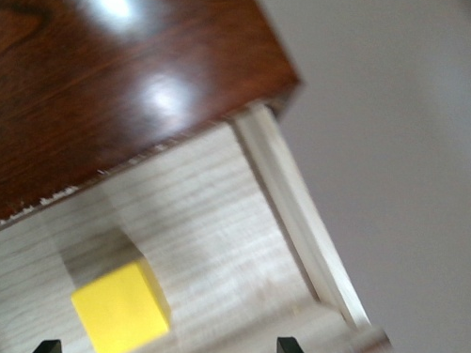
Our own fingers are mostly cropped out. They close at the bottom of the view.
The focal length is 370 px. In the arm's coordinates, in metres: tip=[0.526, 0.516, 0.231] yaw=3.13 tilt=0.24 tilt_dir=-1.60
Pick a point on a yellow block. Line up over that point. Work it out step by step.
Yellow block: pixel (121, 307)
Where the gripper would land: (178, 309)
Gap right in the picture ~ -0.032 m
Gap up in the picture ~ 0.010 m
Picture right, in the arm's axes = (cos(yaw), sin(yaw)) = (cos(3.13), sin(3.13)) = (-1.000, 0.012)
Picture up, in the arm's axes = (-sin(yaw), cos(yaw)) = (-0.012, -1.000)
Move = gap right * picture right + gap up * picture up = -0.032 * (-1.000, 0.012) + 0.010 * (-0.012, -1.000) = (0.032, -0.010) m
Goal = tip + move = (0.526, 0.516) + (0.032, -0.010) = (0.558, 0.506) m
Length of the move = sqrt(0.032**2 + (-0.010)**2) = 0.034 m
Lined up before moving (within 0.02 m)? 0.034 >= 0.02, so no
